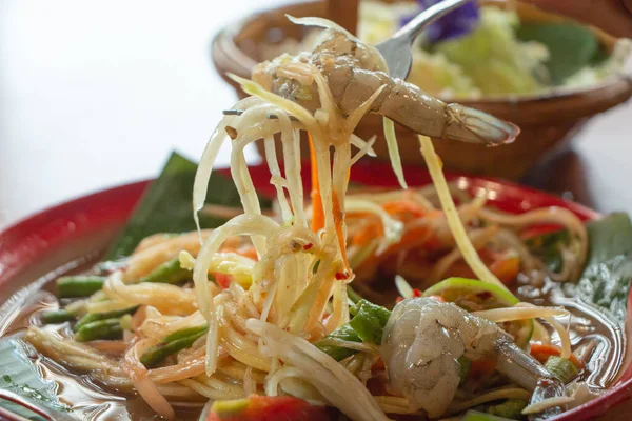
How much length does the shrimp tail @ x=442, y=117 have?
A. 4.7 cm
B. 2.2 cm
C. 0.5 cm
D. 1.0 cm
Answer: A. 4.7 cm
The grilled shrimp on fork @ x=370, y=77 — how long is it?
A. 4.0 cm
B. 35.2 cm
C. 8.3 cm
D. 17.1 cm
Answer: C. 8.3 cm
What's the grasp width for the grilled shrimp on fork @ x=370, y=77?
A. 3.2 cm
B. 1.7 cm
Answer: B. 1.7 cm
